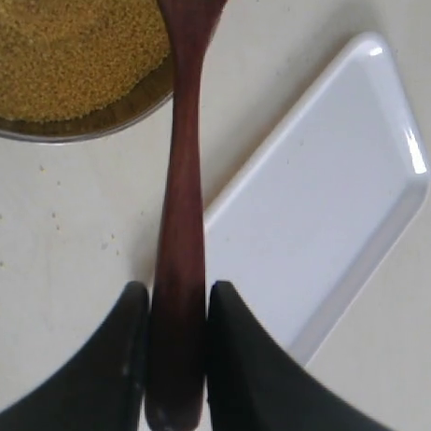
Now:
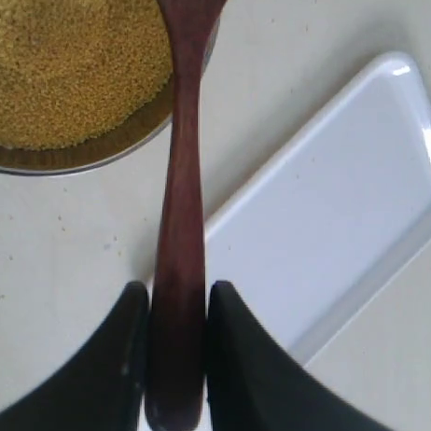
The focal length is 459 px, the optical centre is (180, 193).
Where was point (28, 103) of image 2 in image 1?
[29, 68]
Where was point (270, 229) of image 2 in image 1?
[265, 218]
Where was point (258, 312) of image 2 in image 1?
[260, 310]
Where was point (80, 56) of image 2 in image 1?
[83, 17]
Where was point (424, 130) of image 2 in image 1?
[398, 112]
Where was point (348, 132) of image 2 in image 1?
[331, 116]
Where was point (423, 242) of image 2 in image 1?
[404, 225]
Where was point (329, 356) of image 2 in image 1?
[328, 353]
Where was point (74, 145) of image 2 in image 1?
[79, 117]
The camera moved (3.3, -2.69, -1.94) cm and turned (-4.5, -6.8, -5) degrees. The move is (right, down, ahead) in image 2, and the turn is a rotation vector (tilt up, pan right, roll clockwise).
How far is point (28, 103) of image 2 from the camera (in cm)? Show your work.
In image 1: (29, 68)
Lens distortion: small
With the camera's turn undone = (29, 68) rotated by (4.5, 6.8, 5) degrees = (97, 22)
Shift in y = 22 - 103 = -81 px
Pixels from centre = 22 - 193 = -171 px
Depth = (focal length × move down - pixels from centre × move ahead) / shift = (459 × (-2.69) - (-171) × (-1.94)) / (-81) = (-1234.71 - 331.74) / (-81) = -1566.45 / (-81) = 19.3 cm
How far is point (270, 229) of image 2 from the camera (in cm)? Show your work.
In image 1: (265, 218)
Lens distortion: small
With the camera's turn undone = (265, 218) rotated by (4.5, 6.8, 5) degrees = (322, 192)
Shift in x = 322 - 270 = 52 px
Pixels from centre = 322 - 180 = 142 px
Depth = (focal length × move right - pixels from centre × move ahead) / shift = (459 × 3.3 - 142 × (-1.94)) / 52 = (1514.7 - (-275.48)) / 52 = 1790.18 / 52 = 34.4 cm
